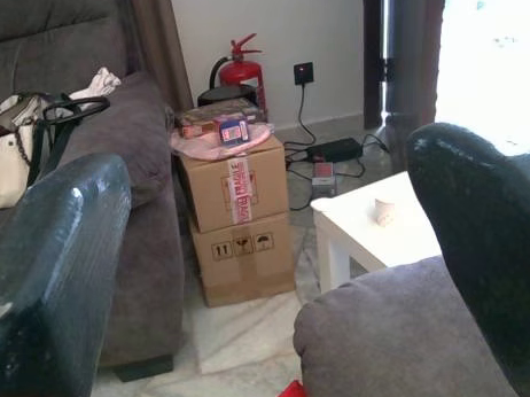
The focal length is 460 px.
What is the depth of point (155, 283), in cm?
90.9
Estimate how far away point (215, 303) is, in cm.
119.4
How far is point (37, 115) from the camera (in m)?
1.000
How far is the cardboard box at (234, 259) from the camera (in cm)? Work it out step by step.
Real span ≈ 23.4 cm
Edge pixels: (200, 263), (291, 253)
Apparent span = √((291 - 200)² + (263 - 253)²) = 92 px
Distance from the camera = focal length · real span / apparent span = 460 · 23.4 / 92 = 117.0 cm
